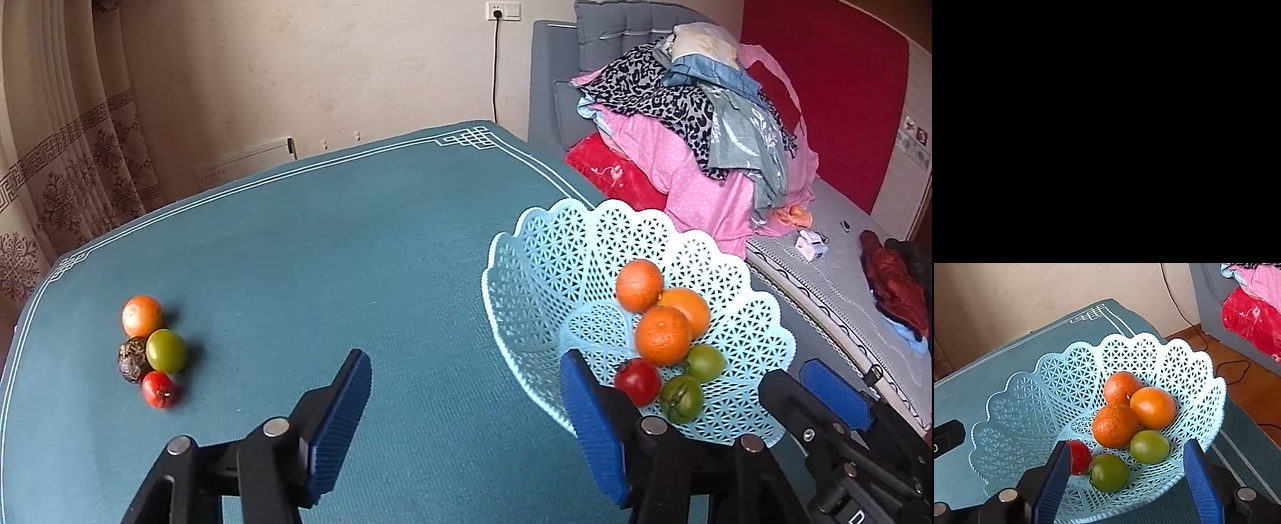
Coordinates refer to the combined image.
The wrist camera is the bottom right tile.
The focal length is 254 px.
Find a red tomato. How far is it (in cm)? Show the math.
Position in the image: (1080, 457)
Endpoints: (1077, 439), (1083, 474)
Apparent size = sqrt((1083 - 1077)^2 + (474 - 439)^2) = 36 px
Real size ≈ 2.7 cm
Depth = focal length * real size / apparent size = 254 * 2.7 / 36 = 19.1 cm
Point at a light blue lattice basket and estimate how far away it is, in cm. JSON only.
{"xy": [1031, 405], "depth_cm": 25.4}
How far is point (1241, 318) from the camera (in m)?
1.29
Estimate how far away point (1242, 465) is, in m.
0.18
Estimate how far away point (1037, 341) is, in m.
0.51
